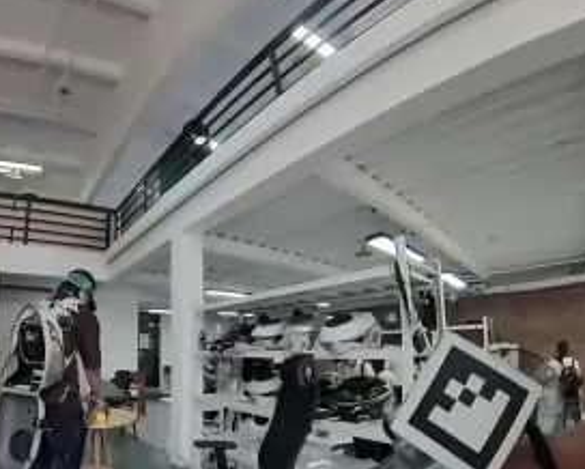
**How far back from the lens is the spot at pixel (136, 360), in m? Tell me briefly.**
Approximately 5.54 m.

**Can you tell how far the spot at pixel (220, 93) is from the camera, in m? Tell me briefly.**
Depth: 3.41 m.

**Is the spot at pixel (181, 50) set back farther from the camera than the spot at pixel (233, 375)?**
yep

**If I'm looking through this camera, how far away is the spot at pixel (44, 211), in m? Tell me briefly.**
The camera is 4.30 m from the spot at pixel (44, 211).

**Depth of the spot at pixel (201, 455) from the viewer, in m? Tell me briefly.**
Somewhere near 2.56 m.

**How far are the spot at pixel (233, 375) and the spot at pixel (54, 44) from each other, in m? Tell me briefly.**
approx 6.03 m

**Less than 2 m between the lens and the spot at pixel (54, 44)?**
nope

